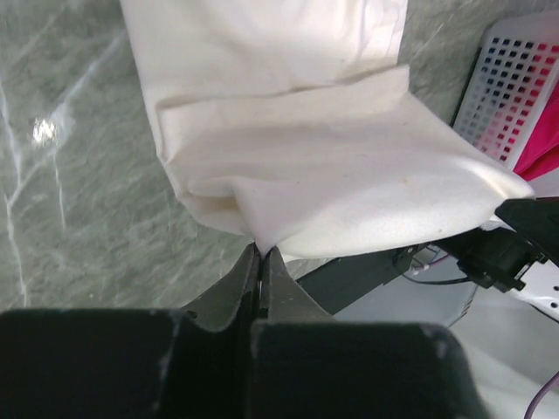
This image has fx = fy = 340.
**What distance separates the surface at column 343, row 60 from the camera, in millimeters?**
293 millimeters

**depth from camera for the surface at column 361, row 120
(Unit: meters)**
0.304 meters

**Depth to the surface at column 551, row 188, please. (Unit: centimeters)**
53.7 centimeters

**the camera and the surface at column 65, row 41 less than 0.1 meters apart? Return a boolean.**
False

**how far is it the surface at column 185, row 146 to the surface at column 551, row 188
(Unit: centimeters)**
57.9 centimeters

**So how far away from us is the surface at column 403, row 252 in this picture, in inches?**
21.3 inches

